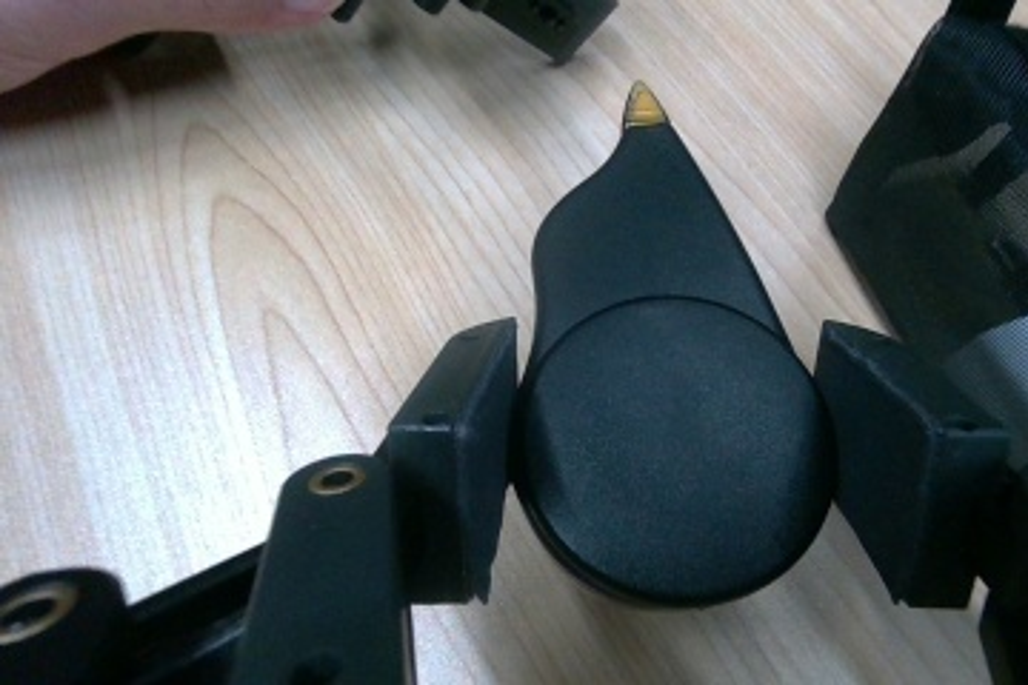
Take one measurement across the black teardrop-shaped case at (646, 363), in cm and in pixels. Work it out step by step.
Real size: about 4.6 cm
Edge pixels: (514, 433), (767, 301)
Apparent size = sqrt((767 - 514)^2 + (433 - 301)^2) = 285 px
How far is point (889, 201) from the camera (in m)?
0.143
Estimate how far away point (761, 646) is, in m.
0.126
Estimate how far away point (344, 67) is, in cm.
18.8
